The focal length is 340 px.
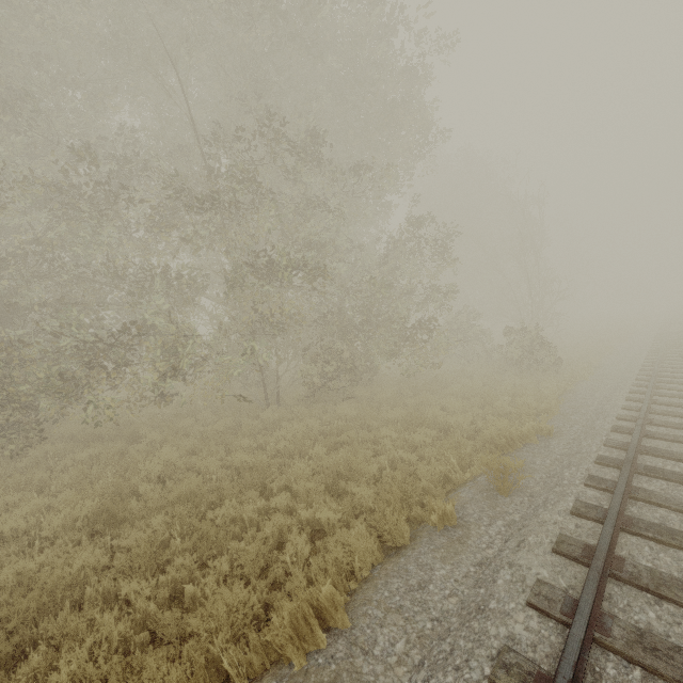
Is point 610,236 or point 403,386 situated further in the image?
point 610,236

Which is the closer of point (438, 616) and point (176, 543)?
point (438, 616)

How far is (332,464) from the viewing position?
7.72 m

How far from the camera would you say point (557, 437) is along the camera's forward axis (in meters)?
7.94

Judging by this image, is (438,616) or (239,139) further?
(239,139)

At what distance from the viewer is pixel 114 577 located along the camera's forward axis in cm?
465

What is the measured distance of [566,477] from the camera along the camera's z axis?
5941 millimetres

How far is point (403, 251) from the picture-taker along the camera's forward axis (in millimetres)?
13992

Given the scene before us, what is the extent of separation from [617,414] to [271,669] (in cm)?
955

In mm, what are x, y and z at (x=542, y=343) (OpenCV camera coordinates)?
(8656, 69, 14695)

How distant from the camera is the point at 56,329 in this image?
10.5m

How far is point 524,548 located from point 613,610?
1012 millimetres

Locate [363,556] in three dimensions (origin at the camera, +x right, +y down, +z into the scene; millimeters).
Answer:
(303, 2981, 4734)

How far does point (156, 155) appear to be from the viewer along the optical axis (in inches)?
360

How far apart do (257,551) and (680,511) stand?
602 cm

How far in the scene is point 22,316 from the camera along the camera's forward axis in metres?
11.5

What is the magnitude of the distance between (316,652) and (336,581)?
0.85m

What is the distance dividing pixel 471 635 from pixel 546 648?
2.11ft

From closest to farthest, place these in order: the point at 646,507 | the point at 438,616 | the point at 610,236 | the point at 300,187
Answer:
the point at 438,616 < the point at 646,507 < the point at 300,187 < the point at 610,236

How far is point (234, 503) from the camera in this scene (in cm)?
599

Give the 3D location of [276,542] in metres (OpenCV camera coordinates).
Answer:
(-1.04, 3.25, 5.52)

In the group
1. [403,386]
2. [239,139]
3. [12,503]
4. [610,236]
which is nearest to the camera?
[12,503]

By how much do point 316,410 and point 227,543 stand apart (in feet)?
18.2
